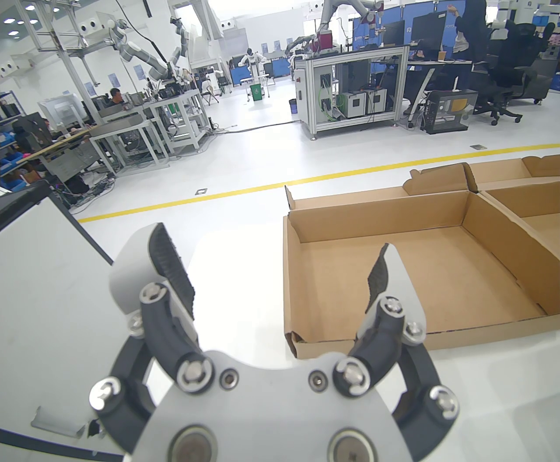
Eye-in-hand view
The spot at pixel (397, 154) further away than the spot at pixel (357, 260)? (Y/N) Y
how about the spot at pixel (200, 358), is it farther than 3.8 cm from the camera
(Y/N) Y
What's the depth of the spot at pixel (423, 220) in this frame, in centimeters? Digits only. 36
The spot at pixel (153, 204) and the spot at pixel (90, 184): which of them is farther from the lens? spot at pixel (90, 184)
